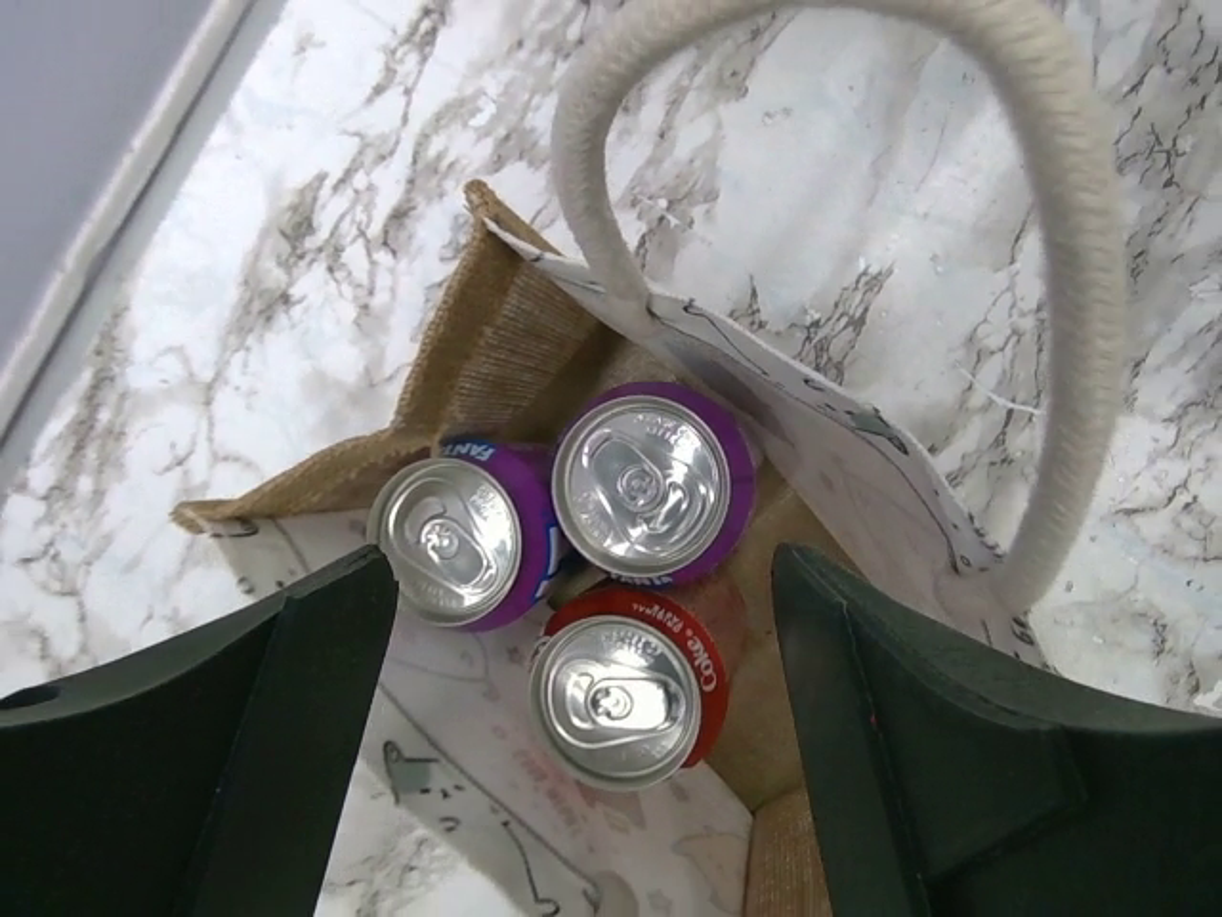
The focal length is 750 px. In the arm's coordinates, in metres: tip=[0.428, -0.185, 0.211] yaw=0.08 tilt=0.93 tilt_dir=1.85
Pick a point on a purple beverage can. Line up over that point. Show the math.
Purple beverage can: at (655, 469)
Spot straight below the gripper: (657, 537)
Error right in the image: about 0.000 m
Error up in the image: about 0.021 m
Image right, in the arm's axes = (cos(yaw), sin(yaw)) = (cos(0.08), sin(0.08)) = (0.997, 0.080)
Image up, in the arm's axes = (-sin(yaw), cos(yaw)) = (-0.080, 0.997)
Move = error right * image right + error up * image up = 0.000 * (0.997, 0.080) + 0.021 * (-0.080, 0.997) = (-0.002, 0.021) m
Goal = tip + move = (0.428, -0.185) + (-0.002, 0.021) = (0.426, -0.164) m
Length of the move = sqrt((-0.002)^2 + 0.021^2) = 0.021 m
Lined up already (within 0.02 m)? 0.021 >= 0.02, so no
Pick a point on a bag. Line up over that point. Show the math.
Bag: at (537, 333)
Spot straight below the gripper: (657, 537)
Error right in the image: about -0.047 m
Error up in the image: about 0.068 m
Image right, in the arm's axes = (cos(yaw), sin(yaw)) = (cos(0.08), sin(0.08)) = (0.997, 0.080)
Image up, in the arm's axes = (-sin(yaw), cos(yaw)) = (-0.080, 0.997)
Move = error right * image right + error up * image up = -0.047 * (0.997, 0.080) + 0.068 * (-0.080, 0.997) = (-0.052, 0.064) m
Goal = tip + move = (0.428, -0.185) + (-0.052, 0.064) = (0.376, -0.121) m
Length of the move = sqrt((-0.052)^2 + 0.064^2) = 0.082 m
Lined up already (within 0.02 m)? 0.082 >= 0.02, so no
